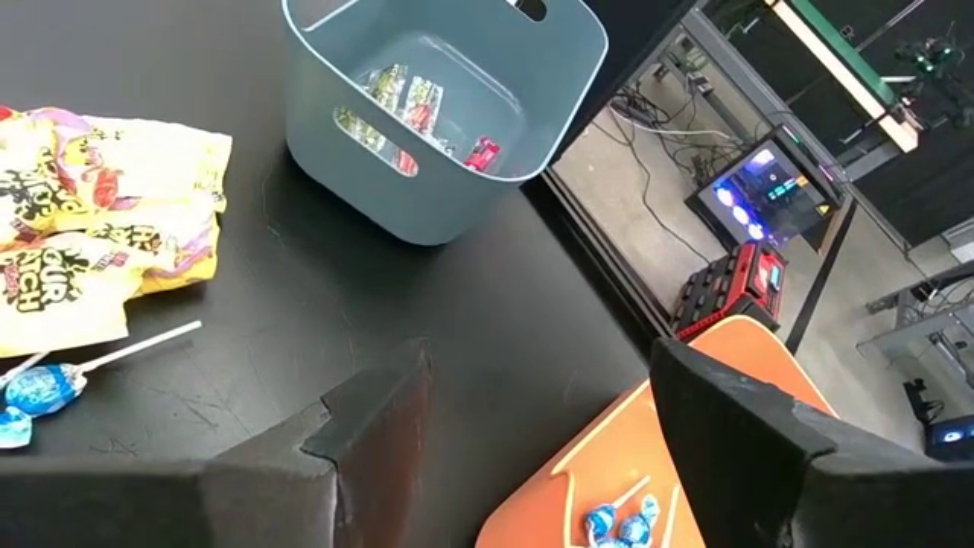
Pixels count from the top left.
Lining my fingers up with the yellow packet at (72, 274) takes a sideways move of 19.7 centimeters to the left.
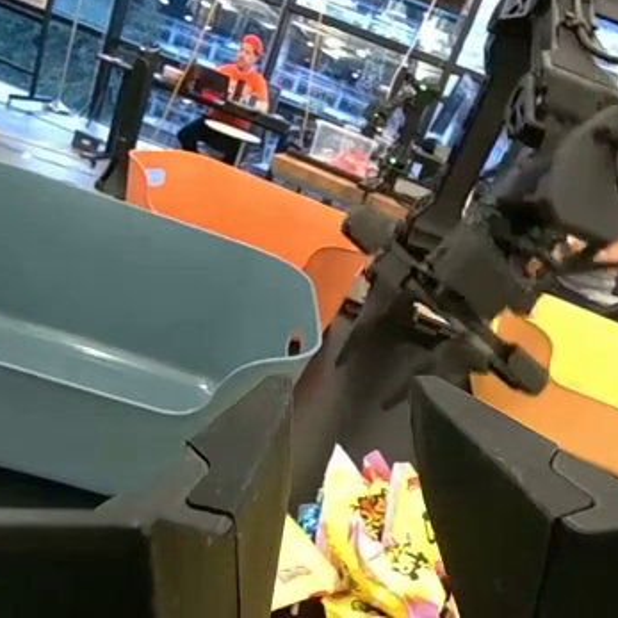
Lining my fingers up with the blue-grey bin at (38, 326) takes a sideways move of 20.7 centimeters to the left.
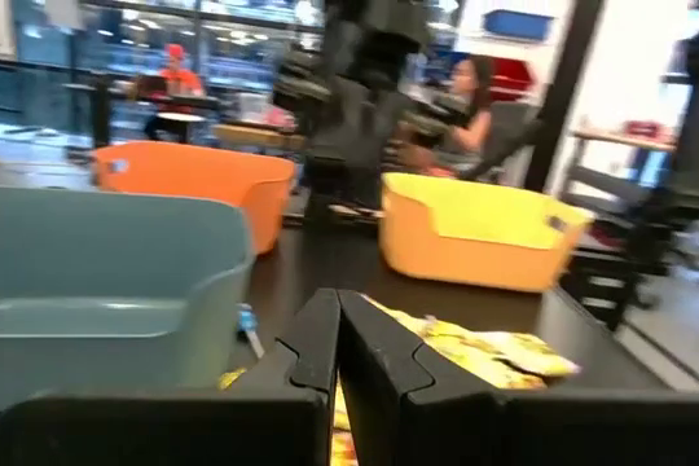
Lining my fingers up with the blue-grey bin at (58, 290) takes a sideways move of 24.8 centimeters to the left.
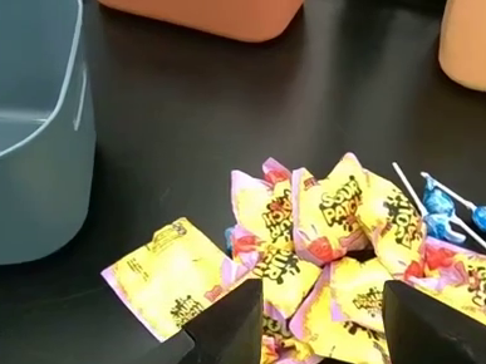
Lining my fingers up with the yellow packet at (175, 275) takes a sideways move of 8.6 centimeters to the left.
